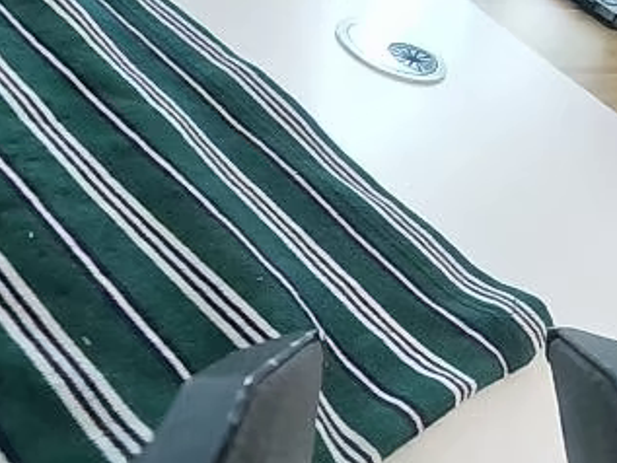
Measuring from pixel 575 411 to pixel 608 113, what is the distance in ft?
1.07

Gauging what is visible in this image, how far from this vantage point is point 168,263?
0.17 meters

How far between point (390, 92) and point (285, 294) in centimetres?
15.6

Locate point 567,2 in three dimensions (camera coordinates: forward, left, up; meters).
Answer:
(0.507, -0.217, 0.191)

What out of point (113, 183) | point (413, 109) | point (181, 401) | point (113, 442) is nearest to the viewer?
point (181, 401)

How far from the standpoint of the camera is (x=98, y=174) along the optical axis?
0.645ft

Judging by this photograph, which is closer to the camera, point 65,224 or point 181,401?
point 181,401

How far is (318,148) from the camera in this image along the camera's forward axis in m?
0.24

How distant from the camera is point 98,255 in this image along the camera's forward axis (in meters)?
0.17

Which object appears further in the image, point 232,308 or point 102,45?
point 102,45

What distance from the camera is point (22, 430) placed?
0.13m

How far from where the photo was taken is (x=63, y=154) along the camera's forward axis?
0.653 feet

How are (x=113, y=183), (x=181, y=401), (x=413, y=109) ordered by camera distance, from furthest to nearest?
(x=413, y=109) → (x=113, y=183) → (x=181, y=401)

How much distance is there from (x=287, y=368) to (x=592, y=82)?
380mm

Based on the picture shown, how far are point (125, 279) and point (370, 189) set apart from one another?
9.8cm

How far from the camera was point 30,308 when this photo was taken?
152mm

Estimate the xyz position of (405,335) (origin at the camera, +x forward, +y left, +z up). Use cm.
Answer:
(17.3, -2.9, -3.1)

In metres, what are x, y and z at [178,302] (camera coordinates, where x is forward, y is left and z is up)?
(0.164, 0.034, -0.019)

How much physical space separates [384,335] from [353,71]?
0.17 metres

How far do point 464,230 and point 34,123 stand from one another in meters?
0.15

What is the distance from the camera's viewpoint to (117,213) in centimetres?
18.5

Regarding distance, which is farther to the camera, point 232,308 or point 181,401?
point 232,308

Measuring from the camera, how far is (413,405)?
154mm
